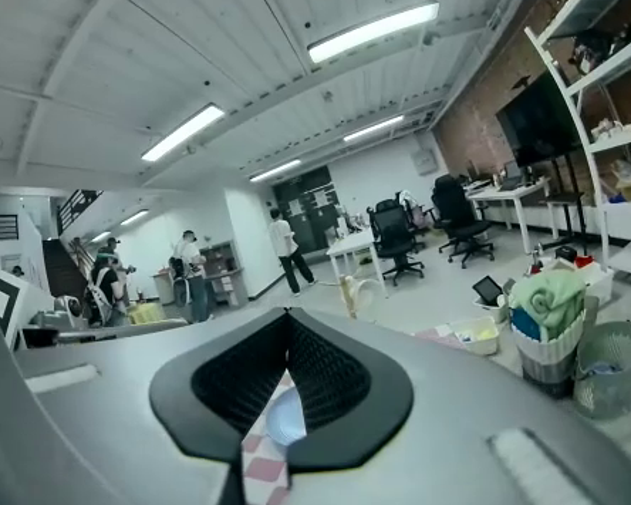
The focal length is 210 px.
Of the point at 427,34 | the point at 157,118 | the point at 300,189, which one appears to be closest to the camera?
the point at 427,34

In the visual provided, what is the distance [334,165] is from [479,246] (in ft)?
11.769

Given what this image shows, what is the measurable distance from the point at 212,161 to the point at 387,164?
158.37 inches

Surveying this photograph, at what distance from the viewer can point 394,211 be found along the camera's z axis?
128.91 inches

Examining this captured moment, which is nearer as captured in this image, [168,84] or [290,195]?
[168,84]

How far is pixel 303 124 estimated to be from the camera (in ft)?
11.097

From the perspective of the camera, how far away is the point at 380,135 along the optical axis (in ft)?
15.214

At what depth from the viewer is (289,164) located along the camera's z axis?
4.084 metres

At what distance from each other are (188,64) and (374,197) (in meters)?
4.617

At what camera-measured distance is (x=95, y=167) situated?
2066 mm

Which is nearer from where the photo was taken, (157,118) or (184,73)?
(184,73)

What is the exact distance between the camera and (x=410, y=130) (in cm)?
451.3

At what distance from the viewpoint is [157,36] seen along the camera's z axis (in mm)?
843

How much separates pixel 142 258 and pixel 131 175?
2716mm

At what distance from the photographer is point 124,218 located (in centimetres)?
382.9

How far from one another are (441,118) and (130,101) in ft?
18.910

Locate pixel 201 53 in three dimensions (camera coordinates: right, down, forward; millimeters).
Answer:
(-986, -1706, 1200)

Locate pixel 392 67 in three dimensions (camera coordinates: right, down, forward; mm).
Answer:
(1205, -2551, 2298)

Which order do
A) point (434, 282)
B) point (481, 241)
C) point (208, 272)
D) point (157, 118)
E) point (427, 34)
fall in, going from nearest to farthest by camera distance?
point (427, 34)
point (157, 118)
point (434, 282)
point (481, 241)
point (208, 272)

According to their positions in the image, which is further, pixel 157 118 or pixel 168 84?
pixel 157 118

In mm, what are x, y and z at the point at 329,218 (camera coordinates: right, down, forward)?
(345, -842, 5327)

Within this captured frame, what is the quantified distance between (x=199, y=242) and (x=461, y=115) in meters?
5.965

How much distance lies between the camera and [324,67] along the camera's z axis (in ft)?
6.316
